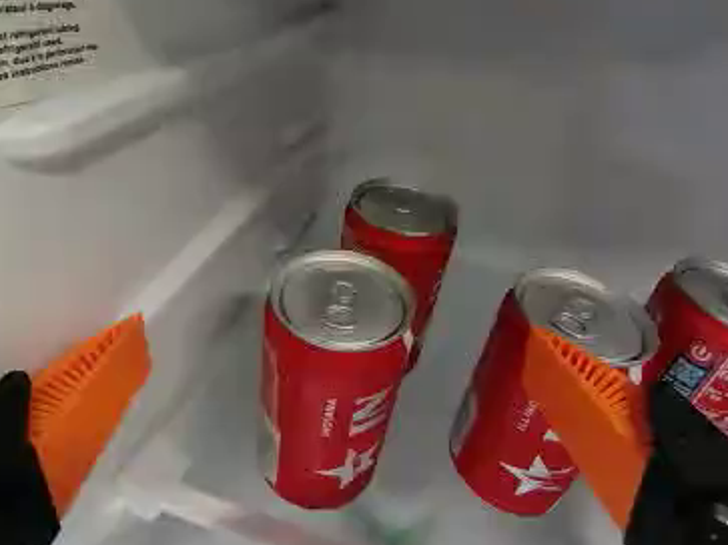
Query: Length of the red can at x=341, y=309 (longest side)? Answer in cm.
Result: 11
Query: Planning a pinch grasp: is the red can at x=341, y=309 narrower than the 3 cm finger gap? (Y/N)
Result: N
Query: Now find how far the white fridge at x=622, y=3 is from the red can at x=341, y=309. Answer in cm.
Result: 27
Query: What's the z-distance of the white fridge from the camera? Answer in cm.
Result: 29
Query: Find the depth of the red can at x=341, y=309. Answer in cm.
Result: 17
